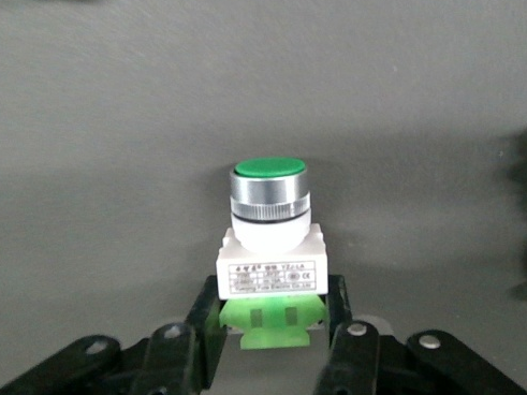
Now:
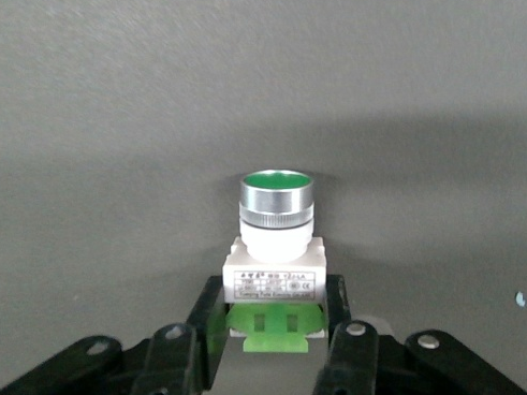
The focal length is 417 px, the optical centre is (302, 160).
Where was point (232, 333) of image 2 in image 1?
moved
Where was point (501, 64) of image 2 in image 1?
out of view
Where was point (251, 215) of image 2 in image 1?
moved
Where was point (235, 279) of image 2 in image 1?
moved
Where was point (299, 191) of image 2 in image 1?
moved
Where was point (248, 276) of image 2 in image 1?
moved
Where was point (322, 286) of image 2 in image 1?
moved
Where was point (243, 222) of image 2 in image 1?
moved
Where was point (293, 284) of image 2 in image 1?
moved
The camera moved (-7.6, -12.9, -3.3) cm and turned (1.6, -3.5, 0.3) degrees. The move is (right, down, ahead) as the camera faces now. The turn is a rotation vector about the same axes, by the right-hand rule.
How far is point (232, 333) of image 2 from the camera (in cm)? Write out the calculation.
Same point in image 1: it moved, so can't triangulate
Depth by eye ≈ 15.5 cm
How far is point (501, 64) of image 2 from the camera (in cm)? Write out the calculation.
Same point in image 1: out of view, so can't triangulate
Depth by eye ≈ 16.2 cm
